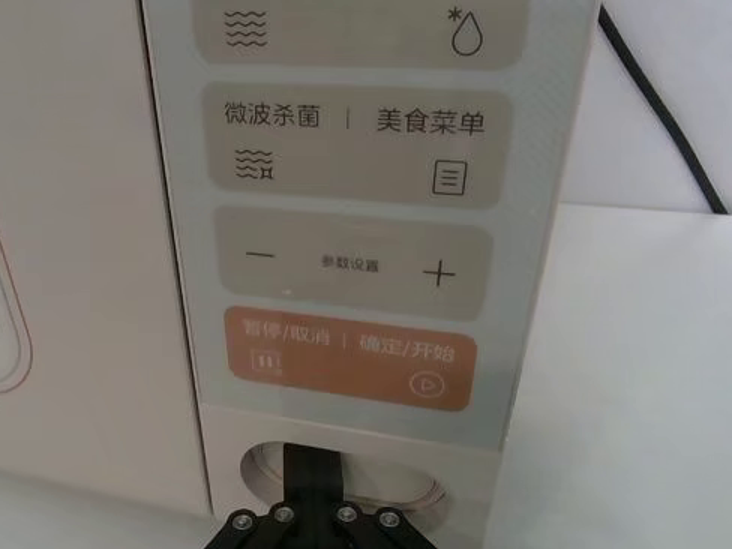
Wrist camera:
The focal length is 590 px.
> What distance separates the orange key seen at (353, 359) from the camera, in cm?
Approx. 13.8 centimetres
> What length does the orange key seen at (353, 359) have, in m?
Approx. 0.058 metres
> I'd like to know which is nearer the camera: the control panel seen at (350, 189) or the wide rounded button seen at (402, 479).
The control panel
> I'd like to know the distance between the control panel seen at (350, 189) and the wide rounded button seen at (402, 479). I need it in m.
Approx. 0.091 metres
